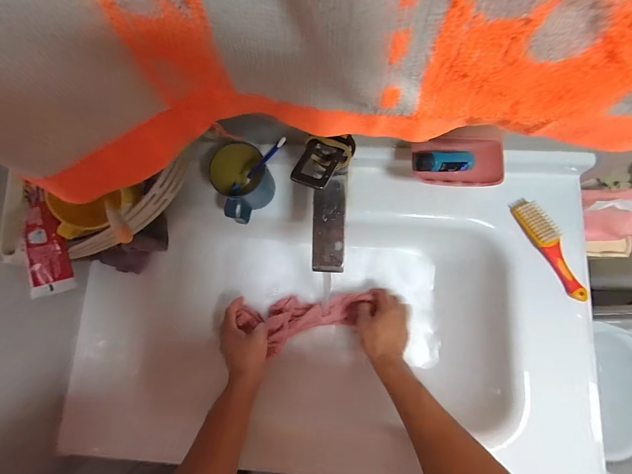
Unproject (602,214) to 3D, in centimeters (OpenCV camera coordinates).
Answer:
(53.7, -4.3, 54.4)

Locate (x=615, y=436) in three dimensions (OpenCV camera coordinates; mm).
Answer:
(941, 626, 911)

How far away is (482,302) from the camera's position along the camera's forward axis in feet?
1.66

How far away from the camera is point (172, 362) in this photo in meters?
0.50

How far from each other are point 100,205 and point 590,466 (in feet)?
2.39

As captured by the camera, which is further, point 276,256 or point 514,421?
point 276,256

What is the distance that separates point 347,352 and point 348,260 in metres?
0.18

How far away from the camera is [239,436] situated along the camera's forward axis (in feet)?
1.27

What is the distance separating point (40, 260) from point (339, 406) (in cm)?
51.1

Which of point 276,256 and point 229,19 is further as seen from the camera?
point 276,256

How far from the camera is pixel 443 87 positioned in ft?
0.45

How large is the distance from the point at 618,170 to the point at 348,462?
0.79 metres

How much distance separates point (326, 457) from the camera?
497 millimetres

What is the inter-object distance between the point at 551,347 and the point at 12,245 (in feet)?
2.51

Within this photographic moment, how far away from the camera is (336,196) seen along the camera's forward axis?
1.216 feet

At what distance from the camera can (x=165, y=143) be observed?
6.15 inches

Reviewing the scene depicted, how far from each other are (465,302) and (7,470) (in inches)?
28.94

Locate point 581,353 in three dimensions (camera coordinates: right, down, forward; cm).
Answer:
(40.0, 17.6, 43.8)

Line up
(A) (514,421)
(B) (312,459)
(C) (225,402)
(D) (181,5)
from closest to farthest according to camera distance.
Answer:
1. (D) (181,5)
2. (C) (225,402)
3. (A) (514,421)
4. (B) (312,459)

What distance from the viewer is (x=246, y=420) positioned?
0.41 metres

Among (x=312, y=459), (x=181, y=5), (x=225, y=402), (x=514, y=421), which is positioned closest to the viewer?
(x=181, y=5)

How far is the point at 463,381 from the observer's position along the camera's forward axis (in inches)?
20.05

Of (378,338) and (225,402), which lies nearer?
(225,402)
